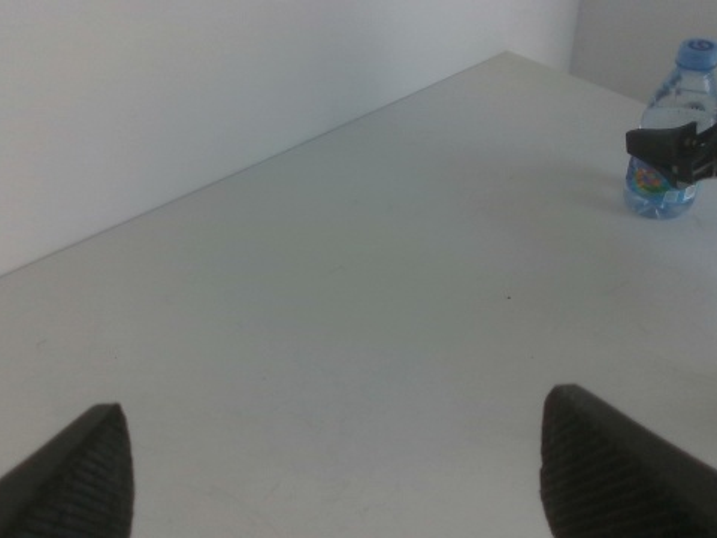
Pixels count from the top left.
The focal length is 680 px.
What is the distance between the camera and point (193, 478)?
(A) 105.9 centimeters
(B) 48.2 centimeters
B

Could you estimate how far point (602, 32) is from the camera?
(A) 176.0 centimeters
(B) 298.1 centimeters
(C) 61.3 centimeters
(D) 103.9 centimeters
D

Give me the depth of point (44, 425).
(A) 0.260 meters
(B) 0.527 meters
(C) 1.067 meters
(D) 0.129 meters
B

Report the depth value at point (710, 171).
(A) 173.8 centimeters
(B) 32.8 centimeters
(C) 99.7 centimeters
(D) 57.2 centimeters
D

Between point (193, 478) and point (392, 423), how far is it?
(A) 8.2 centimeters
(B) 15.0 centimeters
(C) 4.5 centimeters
B

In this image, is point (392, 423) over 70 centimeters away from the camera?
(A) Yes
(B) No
B

